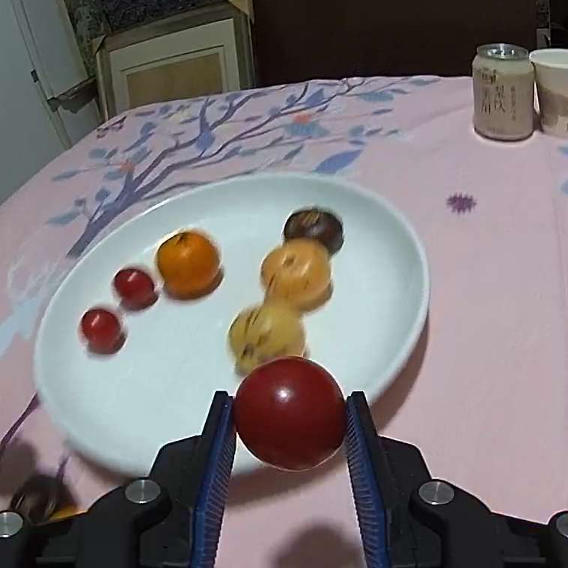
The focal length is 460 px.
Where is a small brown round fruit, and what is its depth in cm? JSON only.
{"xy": [269, 331], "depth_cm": 23.2}
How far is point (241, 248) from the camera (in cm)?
35.0
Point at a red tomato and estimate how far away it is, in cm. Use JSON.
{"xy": [289, 408], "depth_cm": 11.5}
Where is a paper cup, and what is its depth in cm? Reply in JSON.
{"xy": [560, 71], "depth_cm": 35.3}
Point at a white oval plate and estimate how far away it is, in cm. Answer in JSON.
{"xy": [120, 405], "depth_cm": 25.9}
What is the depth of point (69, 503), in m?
0.220
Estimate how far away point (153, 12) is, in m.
1.413
